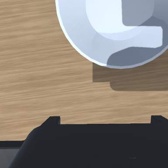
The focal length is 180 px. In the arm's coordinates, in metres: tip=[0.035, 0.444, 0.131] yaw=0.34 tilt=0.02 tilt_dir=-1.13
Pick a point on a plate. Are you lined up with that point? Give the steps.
Plate: at (121, 28)
Going straight down, the gripper lands at: (95, 82)
Gap right in the picture ≈ 0.031 m
Gap up in the picture ≈ 0.066 m
Picture right, in the arm's axes = (cos(yaw), sin(yaw)) = (cos(0.34), sin(0.34)) = (0.943, 0.333)
Picture up, in the arm's axes = (-sin(yaw), cos(yaw)) = (-0.333, 0.943)
Move = gap right · picture right + gap up · picture up = 0.031 · (0.943, 0.333) + 0.066 · (-0.333, 0.943) = (0.007, 0.073) m
Target = tip + move = (0.035, 0.444) + (0.007, 0.073) = (0.042, 0.517) m
Distance to move = √(0.007² + 0.073²) = 0.073 m
Lined up (within 0.02 m)? 0.073 ≥ 0.02, so no
